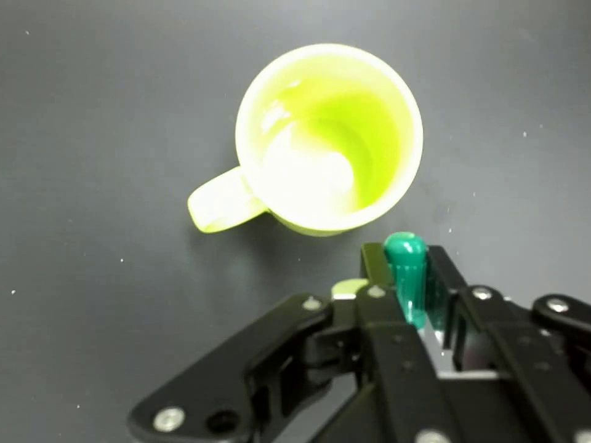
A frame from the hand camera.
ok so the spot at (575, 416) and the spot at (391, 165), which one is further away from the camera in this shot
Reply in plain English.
When the spot at (575, 416) and the spot at (391, 165) are compared by camera distance, the farther is the spot at (391, 165).

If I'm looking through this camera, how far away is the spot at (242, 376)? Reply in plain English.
The z-distance from the camera to the spot at (242, 376) is 9.4cm.

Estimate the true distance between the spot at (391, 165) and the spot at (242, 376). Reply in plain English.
Going straight from the spot at (391, 165) to the spot at (242, 376) covers 16.9cm.

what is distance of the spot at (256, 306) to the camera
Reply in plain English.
Looking through the camera, the spot at (256, 306) is about 29.7cm away.

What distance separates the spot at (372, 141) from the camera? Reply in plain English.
The camera sees the spot at (372, 141) at a depth of 27.2cm.

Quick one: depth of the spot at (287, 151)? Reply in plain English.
The z-distance from the camera to the spot at (287, 151) is 29.9cm.

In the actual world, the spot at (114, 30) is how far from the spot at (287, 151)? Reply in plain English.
In the real scene, the spot at (114, 30) and the spot at (287, 151) are separated by 14.1cm, point to point.

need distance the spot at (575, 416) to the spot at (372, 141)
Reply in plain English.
The Euclidean distance from the spot at (575, 416) to the spot at (372, 141) measures 21.6cm.

